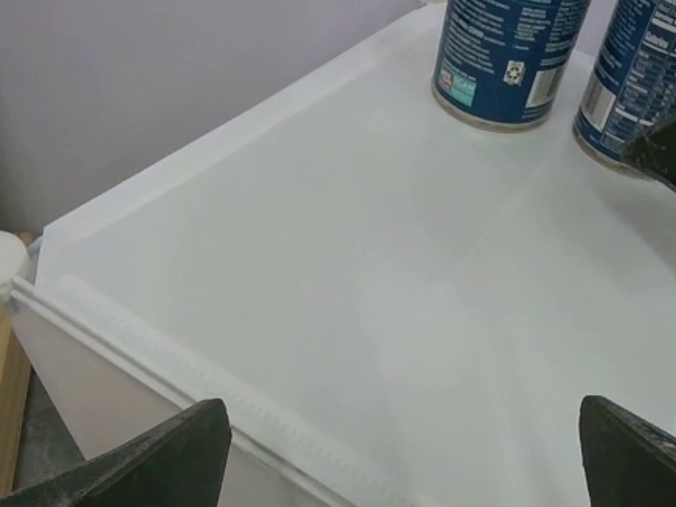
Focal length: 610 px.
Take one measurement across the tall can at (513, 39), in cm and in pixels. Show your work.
True size ≈ 7.8 cm
Edges: (443, 26), (569, 51)
Apparent size = √((569 - 443)² + (51 - 26)²) = 128 px
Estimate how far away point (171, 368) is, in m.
0.234
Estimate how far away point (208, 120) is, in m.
0.570
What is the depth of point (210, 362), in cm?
23.9
